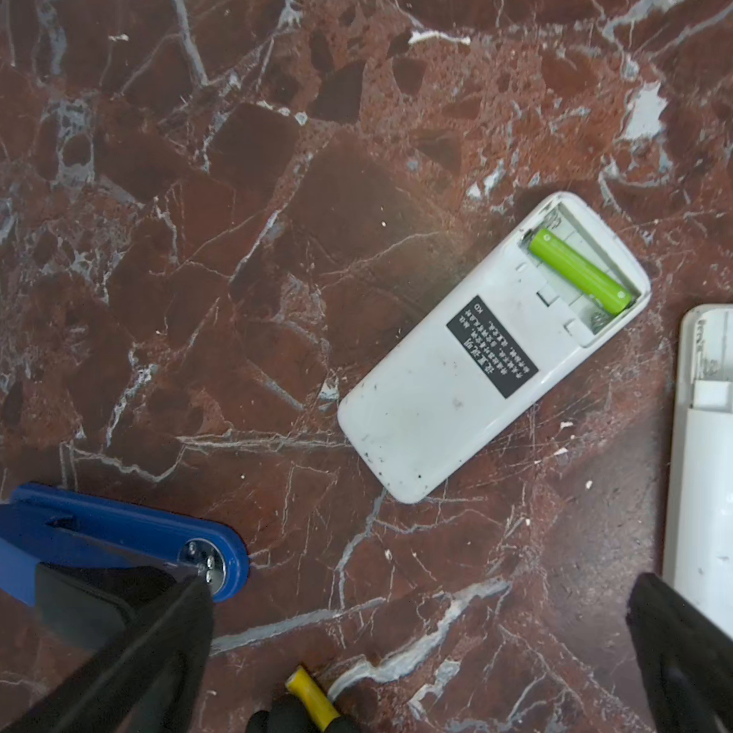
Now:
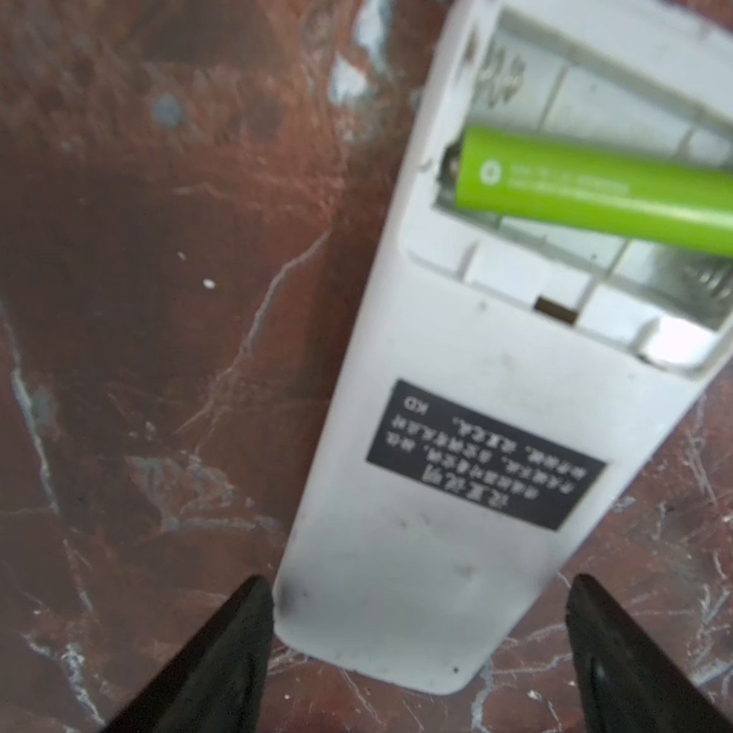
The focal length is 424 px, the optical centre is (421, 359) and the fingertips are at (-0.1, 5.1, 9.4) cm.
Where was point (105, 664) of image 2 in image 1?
[157, 390]
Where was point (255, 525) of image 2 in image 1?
[318, 342]
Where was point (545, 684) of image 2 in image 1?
[398, 547]
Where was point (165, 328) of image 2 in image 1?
[353, 230]
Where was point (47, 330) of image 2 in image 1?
[307, 203]
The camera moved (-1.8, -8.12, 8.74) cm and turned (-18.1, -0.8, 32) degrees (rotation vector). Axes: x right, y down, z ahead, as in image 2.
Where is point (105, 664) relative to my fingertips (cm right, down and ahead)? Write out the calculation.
Match in image 1: (157, 390)
Lens distortion: small
With the camera's turn undone = (157, 390) rotated by (18.1, 0.8, -32) degrees = (190, 393)
Shift in y = 393 - 664 = -271 px
Pixels from centre = 393 - 359 = 34 px
Depth = (focal length * move down - pixels from centre * move ahead) / shift = (424 * (-8.12) - 34 * 8.74) / (-271) = (-3442.88 - 297.16) / (-271) = -3740.04 / (-271) = 13.8 cm
Right of the camera: about -10.3 cm
Down from the camera: about 9.3 cm
From the fingertips = (right, down, depth) - fingertips = (-10.3, 9.3, 13.8) - (-0.1, 5.1, 9.4) = (-10.2, 4.2, 4.4) cm
Between the fingers? no
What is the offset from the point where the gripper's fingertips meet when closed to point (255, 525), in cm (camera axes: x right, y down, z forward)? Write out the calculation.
Match in image 1: (318, 342)
Lens distortion: small
With the camera's turn undone = (318, 342) rotated by (18.1, 0.8, -32) degrees = (289, 269)
Shift in y = 269 - 525 = -256 px
Pixels from centre = 269 - 359 = -90 px
Depth = (focal length * move down - pixels from centre * move ahead) / shift = (424 * (-8.12) - (-90) * 8.74) / (-256) = (-3442.88 - (-786.6)) / (-256) = -2656.28 / (-256) = 10.4 cm
Right of the camera: about -4.1 cm
Down from the camera: about 3.8 cm
From the fingertips = (right, down, depth) - fingertips = (-4.1, 3.8, 10.4) - (-0.1, 5.1, 9.4) = (-4.0, -1.3, 1.0) cm
Between the fingers? no
